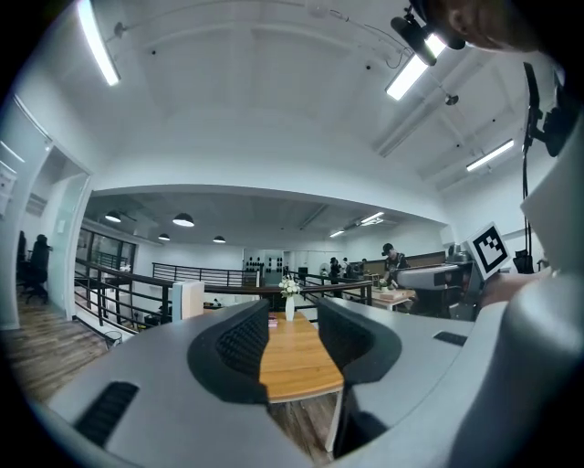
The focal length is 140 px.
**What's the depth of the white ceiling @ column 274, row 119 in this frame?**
Measured from the camera, the white ceiling @ column 274, row 119 is 1.91 meters away.

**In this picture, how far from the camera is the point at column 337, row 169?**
The picture puts the point at column 337, row 169 at a depth of 1.95 meters.

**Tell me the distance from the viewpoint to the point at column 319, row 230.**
The z-distance from the camera to the point at column 319, row 230 is 6.31 meters.

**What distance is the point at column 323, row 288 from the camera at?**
From the viewpoint of this photo, the point at column 323, row 288 is 1.52 meters away.

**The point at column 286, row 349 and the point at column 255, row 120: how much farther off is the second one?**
The front-to-back separation from the point at column 286, row 349 back to the point at column 255, row 120 is 1.20 meters.

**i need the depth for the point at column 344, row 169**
The z-distance from the camera to the point at column 344, row 169 is 1.99 meters.

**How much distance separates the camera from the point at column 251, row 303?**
In camera coordinates, the point at column 251, row 303 has a depth of 0.09 meters.

